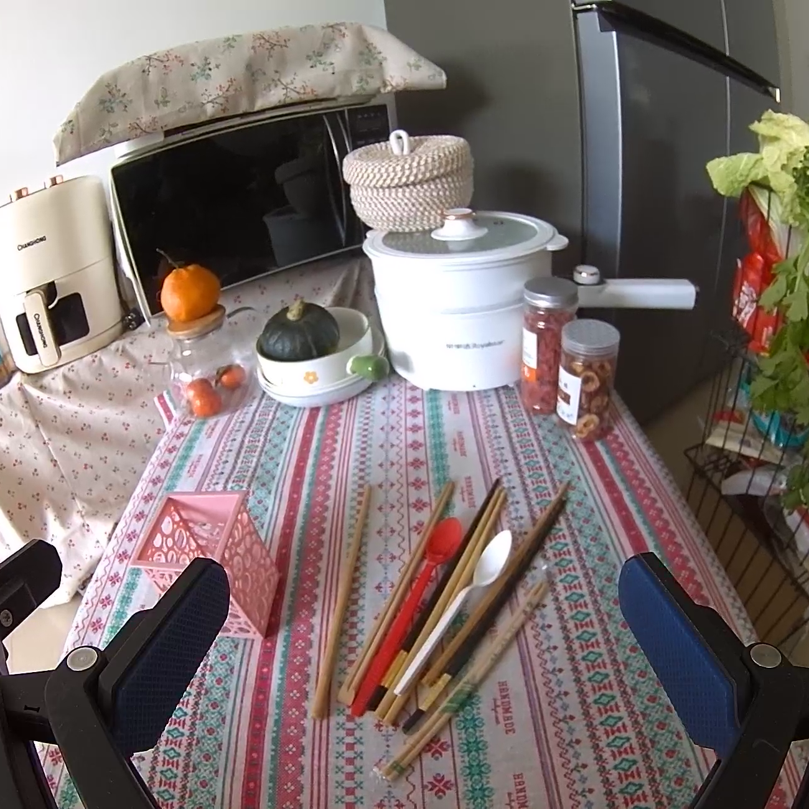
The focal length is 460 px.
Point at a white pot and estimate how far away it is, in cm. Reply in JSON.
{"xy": [463, 299], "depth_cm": 48.1}
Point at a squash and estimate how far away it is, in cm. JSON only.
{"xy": [307, 349], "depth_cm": 54.1}
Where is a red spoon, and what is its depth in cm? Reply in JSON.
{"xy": [419, 592], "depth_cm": 34.5}
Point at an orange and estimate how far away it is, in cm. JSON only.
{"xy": [191, 294], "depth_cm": 51.3}
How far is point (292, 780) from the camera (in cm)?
22.6
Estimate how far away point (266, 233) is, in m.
0.653
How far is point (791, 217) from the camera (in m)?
0.278
